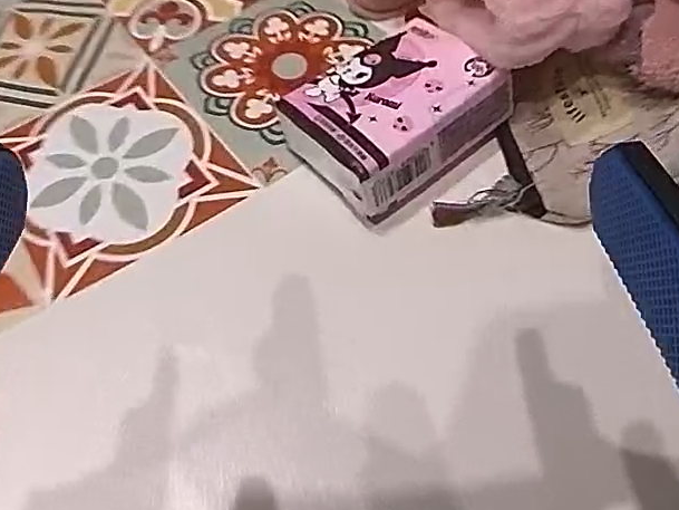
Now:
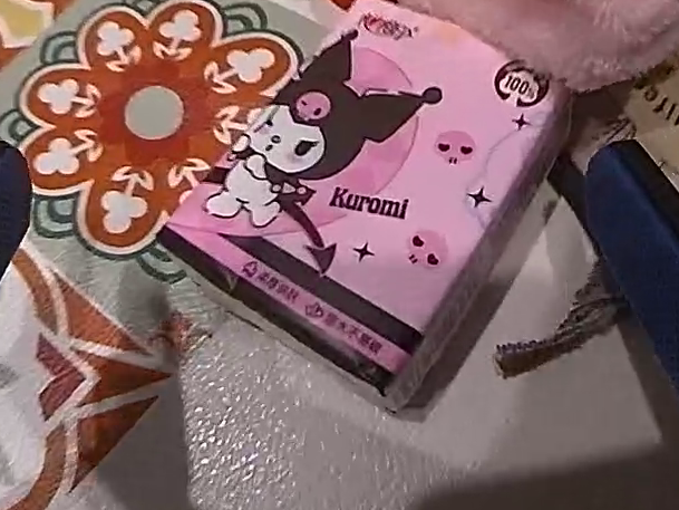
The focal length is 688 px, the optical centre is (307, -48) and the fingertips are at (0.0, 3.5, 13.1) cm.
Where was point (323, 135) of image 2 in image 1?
[372, 71]
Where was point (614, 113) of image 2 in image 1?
[544, 108]
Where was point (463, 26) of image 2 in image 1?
[460, 38]
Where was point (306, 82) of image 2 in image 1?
[371, 49]
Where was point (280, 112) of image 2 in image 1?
[355, 59]
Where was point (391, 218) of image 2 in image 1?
[391, 108]
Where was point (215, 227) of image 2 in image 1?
[307, 99]
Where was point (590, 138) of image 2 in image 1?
[527, 119]
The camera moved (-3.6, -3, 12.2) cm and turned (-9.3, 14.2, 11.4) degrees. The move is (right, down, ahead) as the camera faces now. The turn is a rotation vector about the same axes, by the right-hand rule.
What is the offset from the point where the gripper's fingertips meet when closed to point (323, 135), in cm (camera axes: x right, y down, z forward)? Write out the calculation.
In image 1: (372, 71)
Lens distortion: small
Corrected for the turn = (372, 71) rotated by (9.3, -14.2, -11.4) degrees = (213, -39)
Parallax in y = -39 - 135 = -174 px
Pixels from centre = -39 - (-48) = 9 px
Depth = (focal length * move down - pixels from centre * move ahead) / parallax = (688 * (-3) - 9 * 12.2) / (-174) = (-2064 - 109.8) / (-174) = -2173.8 / (-174) = 12.5 cm
Right of the camera = (x - centre x) * depth / focal length = (323 - 307) * 12.5 / 688 = 0.3 cm
Down from the camera = (y - centre y) * depth / focal length = (135 - (-48)) * 12.5 / 688 = 3.3 cm
From the fingertips = (right, down, depth) - fingertips = (0.3, 3.3, 12.5) - (0.0, 3.5, 13.1) = (0.3, -0.2, -0.6) cm
Between the fingers? yes
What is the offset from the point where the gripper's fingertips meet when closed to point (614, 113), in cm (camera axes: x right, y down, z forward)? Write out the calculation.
In image 1: (544, 108)
Lens distortion: noticeable, but triangulation still works here
Corrected for the turn = (544, 108) rotated by (9.3, -14.2, -11.4) degrees = (376, -41)
Parallax in x = 376 - 614 = -238 px
Pixels from centre = 376 - 307 = 69 px
Depth = (focal length * move right - pixels from centre * move ahead) / parallax = (688 * (-3.6) - 69 * 12.2) / (-238) = (-2476.8 - 841.8) / (-238) = -3318.6 / (-238) = 13.9 cm
Right of the camera ~ 6.8 cm
Down from the camera ~ 3.6 cm
From the fingertips = (right, down, depth) - fingertips = (6.8, 3.6, 13.9) - (0.0, 3.5, 13.1) = (6.8, 0.1, 0.8) cm
Between the fingers? no
